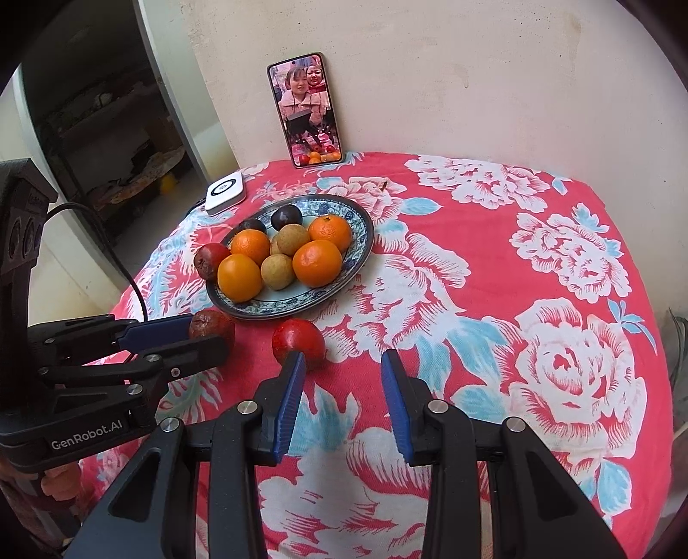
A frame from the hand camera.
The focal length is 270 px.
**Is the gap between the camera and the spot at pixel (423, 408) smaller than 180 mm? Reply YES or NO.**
YES

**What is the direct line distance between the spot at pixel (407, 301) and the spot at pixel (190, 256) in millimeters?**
The actual distance between the spot at pixel (407, 301) and the spot at pixel (190, 256) is close to 240 mm.

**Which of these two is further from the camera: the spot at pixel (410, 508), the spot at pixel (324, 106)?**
When the spot at pixel (410, 508) and the spot at pixel (324, 106) are compared by camera distance, the farther is the spot at pixel (324, 106).

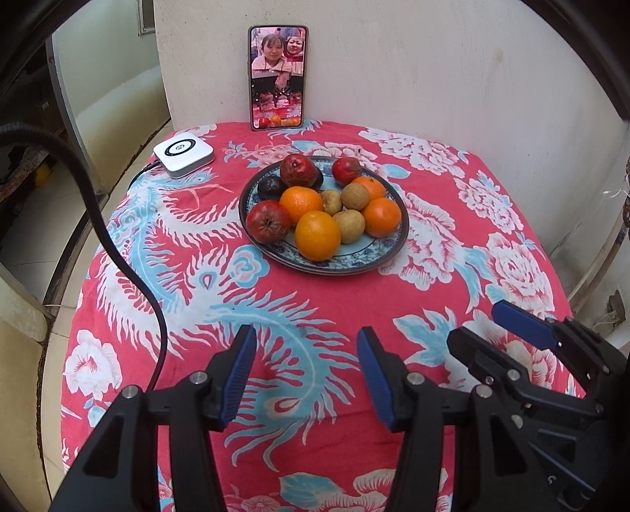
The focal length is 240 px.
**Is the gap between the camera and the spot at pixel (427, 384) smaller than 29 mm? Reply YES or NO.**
NO

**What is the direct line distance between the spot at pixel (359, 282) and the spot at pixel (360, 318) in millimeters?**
The actual distance between the spot at pixel (359, 282) and the spot at pixel (360, 318) is close to 29 mm.

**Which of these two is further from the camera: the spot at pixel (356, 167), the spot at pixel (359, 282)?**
When the spot at pixel (356, 167) and the spot at pixel (359, 282) are compared by camera distance, the farther is the spot at pixel (356, 167).

